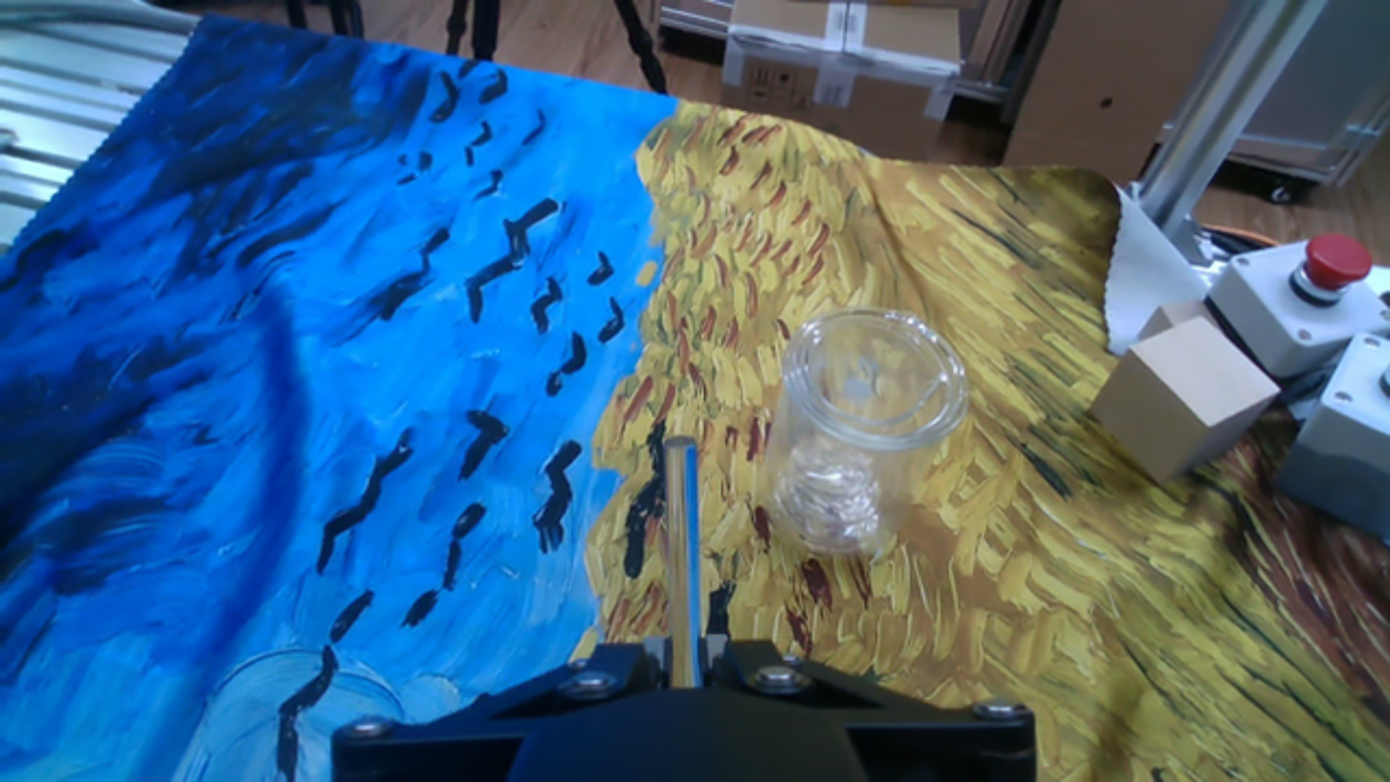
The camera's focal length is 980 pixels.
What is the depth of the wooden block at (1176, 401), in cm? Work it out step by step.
Actual size ≈ 7.8 cm
Opposite edges: (1128, 450), (1233, 345)
Apparent size = √((1233 − 1128)² + (450 − 345)²) = 148 px
Distance = focal length × actual size / apparent size = 980 × 7.8 / 148 = 51.6 cm
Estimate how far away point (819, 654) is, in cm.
47.0
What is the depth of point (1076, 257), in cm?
66.5
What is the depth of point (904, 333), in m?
0.46
